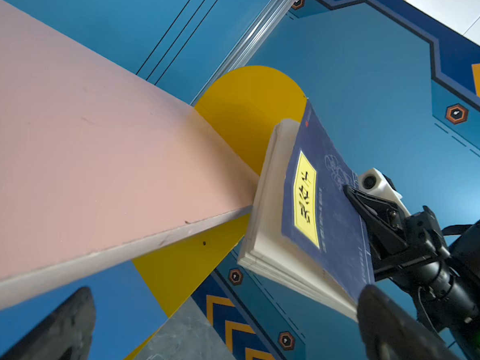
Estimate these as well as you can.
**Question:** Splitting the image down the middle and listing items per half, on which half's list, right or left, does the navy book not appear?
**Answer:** left

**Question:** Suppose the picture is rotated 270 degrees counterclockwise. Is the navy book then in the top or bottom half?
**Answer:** bottom

